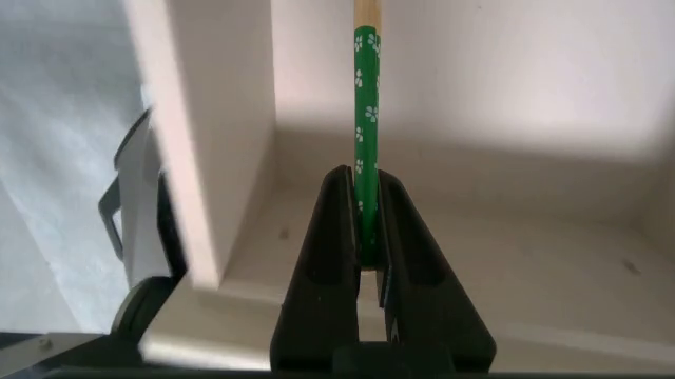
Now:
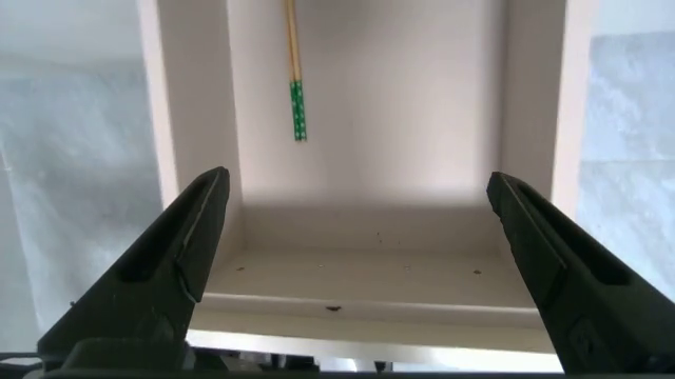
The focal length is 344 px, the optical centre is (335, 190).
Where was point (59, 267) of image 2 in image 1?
[21, 150]
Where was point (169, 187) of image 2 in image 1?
[170, 127]
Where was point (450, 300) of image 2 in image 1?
[630, 335]
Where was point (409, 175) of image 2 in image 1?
[546, 105]
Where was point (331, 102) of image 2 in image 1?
out of view
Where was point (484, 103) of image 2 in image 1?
out of view
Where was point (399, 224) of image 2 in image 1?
[507, 174]
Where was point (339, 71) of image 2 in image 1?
out of view
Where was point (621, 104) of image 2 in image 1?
out of view
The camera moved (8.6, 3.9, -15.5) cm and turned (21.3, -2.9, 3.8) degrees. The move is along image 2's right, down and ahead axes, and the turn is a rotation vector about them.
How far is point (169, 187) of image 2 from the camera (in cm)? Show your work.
Match in image 1: (170, 127)
Lens distortion: small
With the camera's turn undone = (170, 127) rotated by (-21.3, 2.9, -3.8) degrees = (190, 267)
Disparity in y = 267 - 187 = 80 px
Pixels from centre = 267 - 190 = 77 px
Depth = (focal length * move down - pixels from centre * move ahead) / disparity = (344 * 3.9 - 77 * (-15.5)) / 80 = (1341.6 - (-1193.5)) / 80 = 2535.1 / 80 = 31.7 cm
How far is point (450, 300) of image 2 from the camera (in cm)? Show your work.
Match in image 1: (630, 335)
Lens distortion: small
With the camera's turn undone = (630, 335) rotated by (-21.3, 2.9, -3.8) degrees = (769, 508)
Disparity in x = 769 - 450 = 319 px
Pixels from centre = 769 - 335 = 434 px
Depth = (focal length * move right - pixels from centre * move ahead) / disparity = (344 * 8.6 - 434 * (-15.5)) / 319 = (2958.4 - (-6727)) / 319 = 9685.4 / 319 = 30.4 cm
